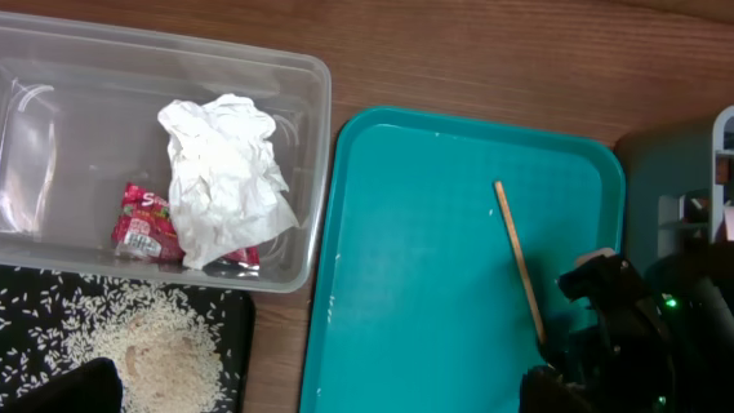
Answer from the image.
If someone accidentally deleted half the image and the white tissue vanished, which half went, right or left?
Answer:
Left.
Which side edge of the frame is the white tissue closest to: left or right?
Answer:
Left.
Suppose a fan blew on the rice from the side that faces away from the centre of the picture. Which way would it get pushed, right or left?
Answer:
Right.
